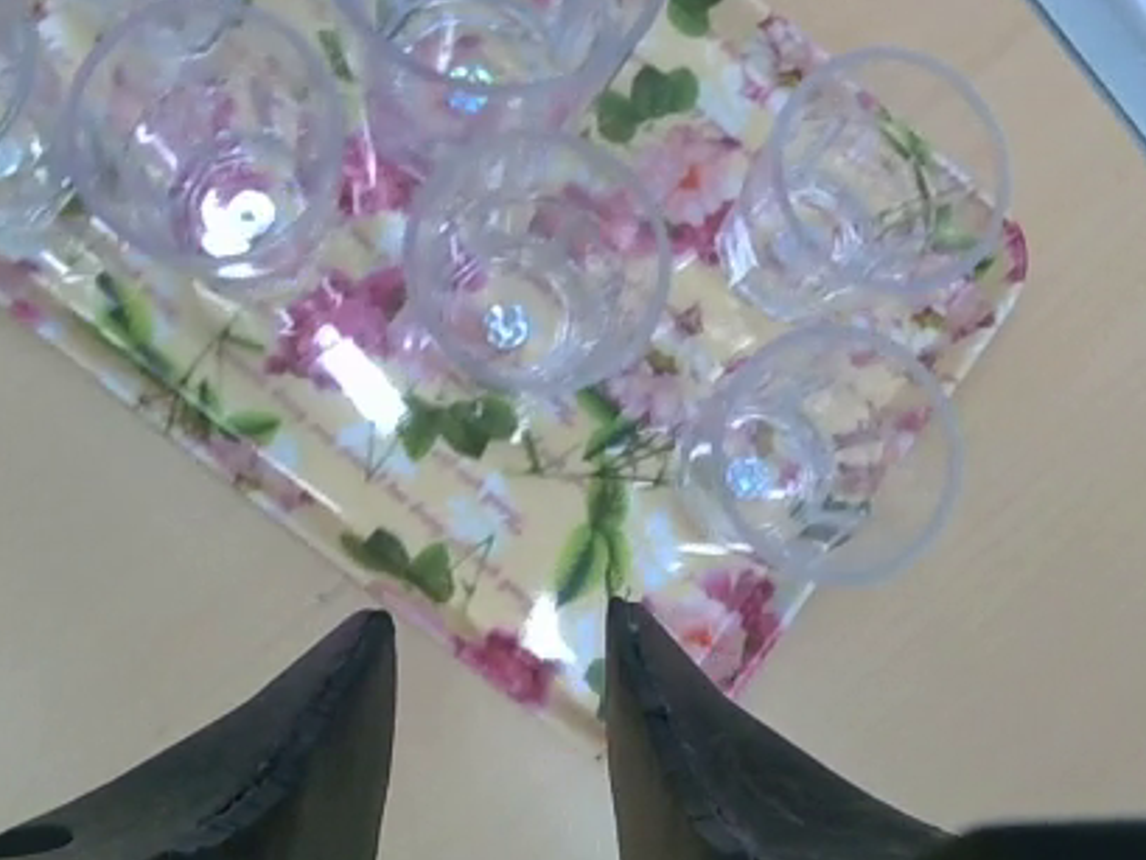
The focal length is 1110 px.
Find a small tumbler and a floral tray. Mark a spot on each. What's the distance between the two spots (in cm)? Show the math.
Small tumbler: pixel (822, 458), depth ≈ 34.0 cm
Floral tray: pixel (491, 514), depth ≈ 32.8 cm
Difference across the image ≈ 10.2 cm
Depth difference = 34.0 - 32.8 = 1.2 cm
Total distance = √(difference across the image² + depth difference²) = √(10.2² + 1.2²) = 10.3 cm
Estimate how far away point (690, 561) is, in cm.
33.5
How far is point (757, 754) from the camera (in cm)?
9.2
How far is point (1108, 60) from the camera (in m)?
0.384
